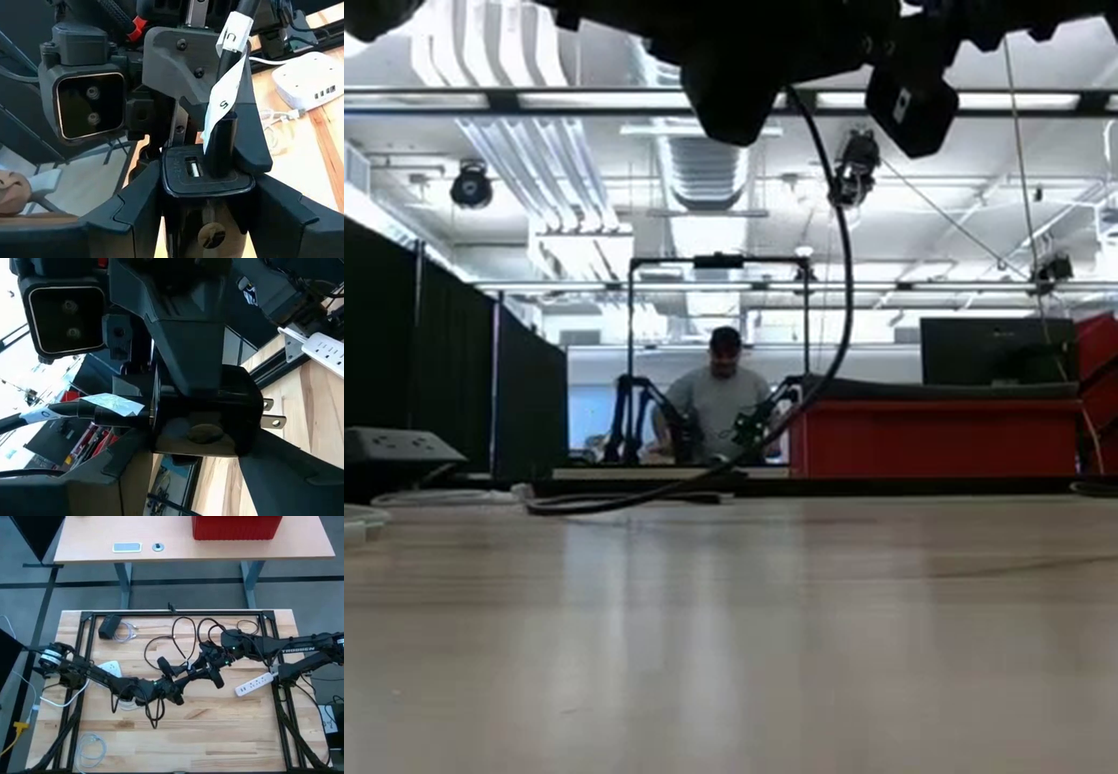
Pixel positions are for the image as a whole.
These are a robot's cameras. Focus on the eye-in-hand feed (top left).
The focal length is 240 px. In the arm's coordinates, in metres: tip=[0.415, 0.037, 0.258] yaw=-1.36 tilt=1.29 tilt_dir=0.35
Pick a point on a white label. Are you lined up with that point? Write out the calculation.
White label: pixel (224, 82)
Where the gripper would land if lowered vertically: (206, 175)
Gap right in the picture ≈ 0.023 m
Gap up in the picture ≈ 0.005 m
Picture right, in the arm's axes = (cos(yaw), sin(yaw)) = (cos(-1.36), sin(-1.36)) = (0.209, -0.978)
Picture up, in the arm's axes = (-sin(yaw), cos(yaw)) = (0.978, 0.209)
Move = gap right × picture right + gap up × picture up = 0.023 × (0.209, -0.978) + 0.005 × (0.978, 0.209) = (0.010, -0.021) m
Goal = tip + move = (0.415, 0.037) + (0.010, -0.021) = (0.425, 0.016) m
Length of the move = √(0.010² + (-0.021)²) = 0.023 m
Lined up (within 0.02 m)? 0.023 ≥ 0.02, so no
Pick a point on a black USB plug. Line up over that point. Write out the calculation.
Black USB plug: pixel (222, 146)
Where the gripper would land if lowered vertically: (206, 175)
Gap right in the picture ≈ 0.014 m
Gap up in the picture ≈ -0.010 m, ignoring height (the point only appears above the landing spot because of the viewpoint)
Picture right, in the arm's axes = (cos(yaw), sin(yaw)) = (cos(-1.36), sin(-1.36)) = (0.209, -0.978)
Picture up, in the arm's axes = (-sin(yaw), cos(yaw)) = (0.978, 0.209)
Move = gap right × picture right + gap up × picture up = 0.014 × (0.209, -0.978) + (-0.010) × (0.978, 0.209) = (-0.007, -0.016) m
Goal = tip + move = (0.415, 0.037) + (-0.007, -0.016) = (0.408, 0.021) m
Length of the move = √((-0.007)² + (-0.016)²) = 0.017 m
Lined up already (within 0.02 m)? 0.017 < 0.02, so yes
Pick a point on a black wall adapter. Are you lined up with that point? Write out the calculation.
Black wall adapter: pixel (207, 206)
Where the gripper would land if lowered vertically: (206, 175)
Gap right in the picture ≈ 0.003 m
Gap up in the picture ≈ -0.025 m
Picture right, in the arm's axes = (cos(yaw), sin(yaw)) = (cos(-1.36), sin(-1.36)) = (0.209, -0.978)
Picture up, in the arm's axes = (-sin(yaw), cos(yaw)) = (0.978, 0.209)
Move = gap right × picture right + gap up × picture up = 0.003 × (0.209, -0.978) + (-0.025) × (0.978, 0.209) = (-0.024, -0.008) m
Goal = tip + move = (0.415, 0.037) + (-0.024, -0.008) = (0.391, 0.029) m
Length of the move = √((-0.024)² + (-0.008)²) = 0.025 m
Lined up (within 0.02 m)? 0.025 ≥ 0.02, so no
